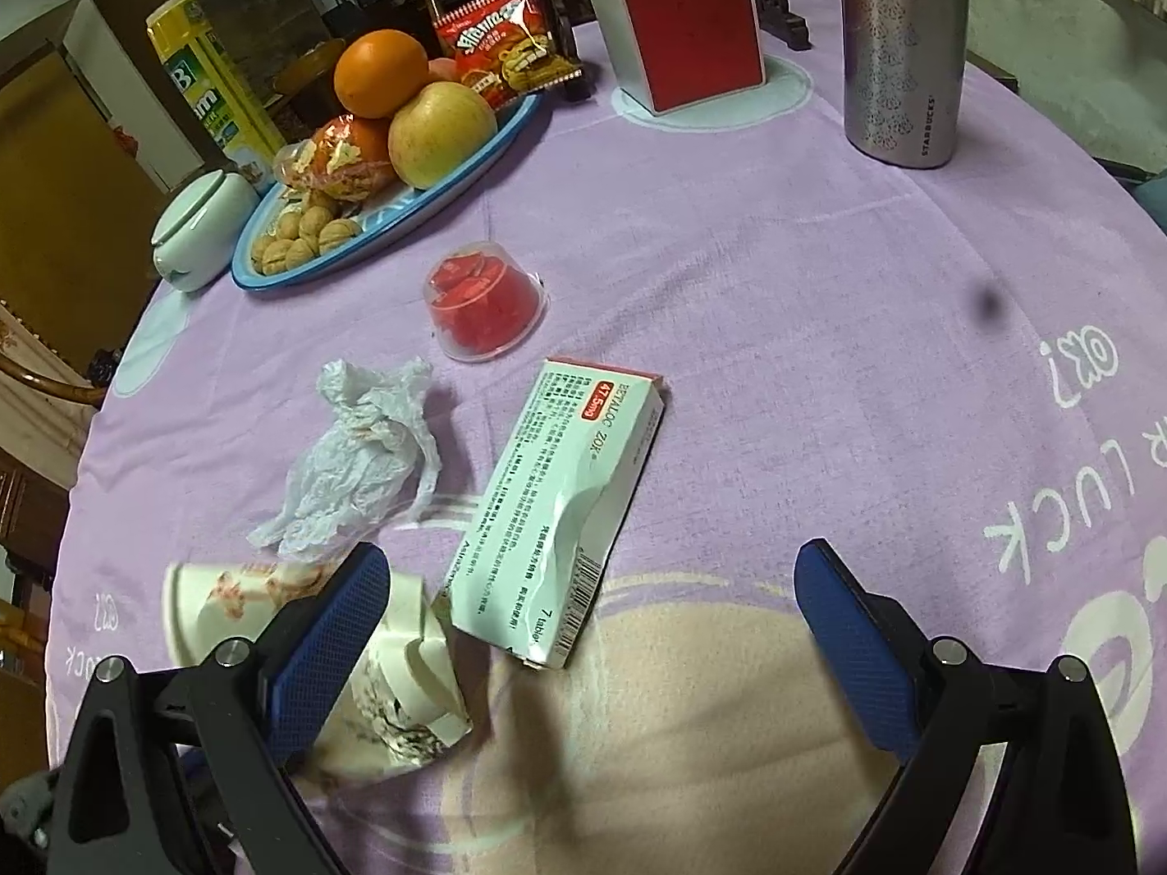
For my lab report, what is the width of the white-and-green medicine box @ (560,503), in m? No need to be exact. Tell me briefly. roughly 0.05 meters
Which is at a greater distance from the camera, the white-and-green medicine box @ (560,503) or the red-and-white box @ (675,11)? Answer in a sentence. The red-and-white box is the farther one.
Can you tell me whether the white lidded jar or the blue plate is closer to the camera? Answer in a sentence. That would be the blue plate.
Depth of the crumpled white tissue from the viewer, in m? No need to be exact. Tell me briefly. Around 0.19 meters.
